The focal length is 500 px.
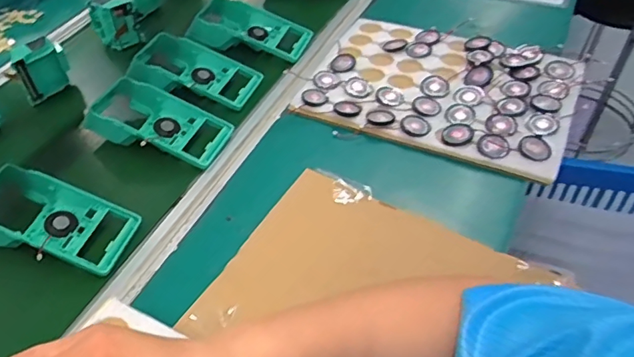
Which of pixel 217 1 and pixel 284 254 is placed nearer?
pixel 284 254

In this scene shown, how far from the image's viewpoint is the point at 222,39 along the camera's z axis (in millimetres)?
792

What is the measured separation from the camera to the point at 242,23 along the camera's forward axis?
0.853m

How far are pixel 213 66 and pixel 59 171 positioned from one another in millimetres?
296

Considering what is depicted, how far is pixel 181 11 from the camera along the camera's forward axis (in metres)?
0.997

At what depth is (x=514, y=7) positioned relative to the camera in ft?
3.100

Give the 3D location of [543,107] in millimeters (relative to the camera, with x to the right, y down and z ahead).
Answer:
(282, -88, 670)

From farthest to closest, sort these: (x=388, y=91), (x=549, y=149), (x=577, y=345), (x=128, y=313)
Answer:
1. (x=388, y=91)
2. (x=549, y=149)
3. (x=128, y=313)
4. (x=577, y=345)

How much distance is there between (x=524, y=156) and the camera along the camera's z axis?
0.608m

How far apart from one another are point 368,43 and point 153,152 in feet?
1.235

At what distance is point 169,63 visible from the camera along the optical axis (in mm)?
782

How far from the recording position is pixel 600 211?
955mm

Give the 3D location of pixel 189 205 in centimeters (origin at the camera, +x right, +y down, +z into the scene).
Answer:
(-14.7, 3.1, 56.4)

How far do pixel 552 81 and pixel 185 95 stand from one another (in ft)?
1.640

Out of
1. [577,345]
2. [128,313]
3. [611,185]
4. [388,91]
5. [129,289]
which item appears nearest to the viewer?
[577,345]

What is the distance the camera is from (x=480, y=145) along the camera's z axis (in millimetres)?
619

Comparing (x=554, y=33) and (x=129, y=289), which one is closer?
(x=129, y=289)

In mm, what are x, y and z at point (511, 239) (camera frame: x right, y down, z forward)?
(383, 124, 1041)

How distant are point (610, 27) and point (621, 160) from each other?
25.47 inches

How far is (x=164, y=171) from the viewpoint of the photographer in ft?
2.058

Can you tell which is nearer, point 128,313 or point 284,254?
point 128,313

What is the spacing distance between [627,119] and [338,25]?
1.540 meters

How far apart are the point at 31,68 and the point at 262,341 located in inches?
24.71
